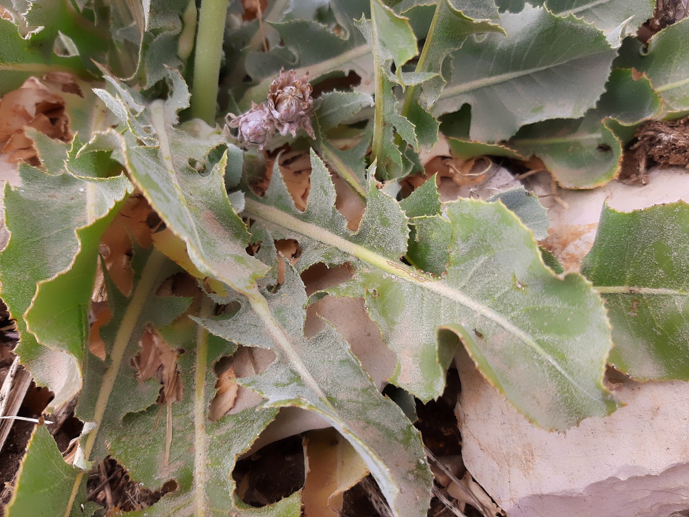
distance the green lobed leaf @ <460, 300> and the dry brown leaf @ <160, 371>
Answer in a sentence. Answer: Measured point to point, the green lobed leaf @ <460, 300> and the dry brown leaf @ <160, 371> are 0.11 m apart.
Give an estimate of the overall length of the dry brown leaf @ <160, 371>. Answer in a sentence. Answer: The estimate for the length of the dry brown leaf @ <160, 371> is 0.05 m.
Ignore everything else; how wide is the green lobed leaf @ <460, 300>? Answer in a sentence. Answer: The green lobed leaf @ <460, 300> measures 0.06 m across.
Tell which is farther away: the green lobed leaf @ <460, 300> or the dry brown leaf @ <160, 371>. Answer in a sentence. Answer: Depth comparison of the green lobed leaf @ <460, 300> and the dry brown leaf @ <160, 371>: the farther is the dry brown leaf.
